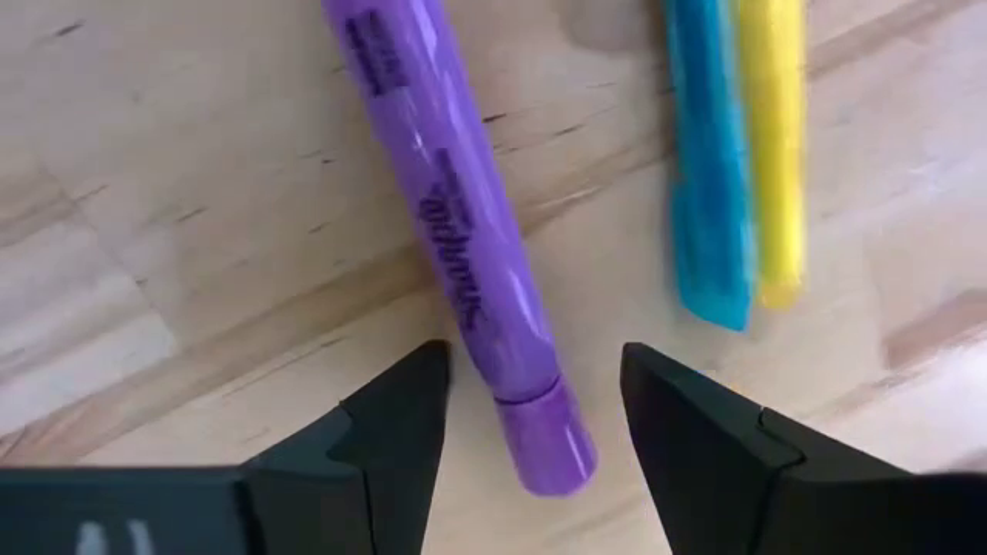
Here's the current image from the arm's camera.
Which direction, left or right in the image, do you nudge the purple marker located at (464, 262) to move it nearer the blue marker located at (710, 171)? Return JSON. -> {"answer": "right"}
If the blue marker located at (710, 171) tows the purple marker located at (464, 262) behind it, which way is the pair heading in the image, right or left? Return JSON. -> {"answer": "right"}
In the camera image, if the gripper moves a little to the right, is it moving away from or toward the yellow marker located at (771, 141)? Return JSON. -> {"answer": "toward"}
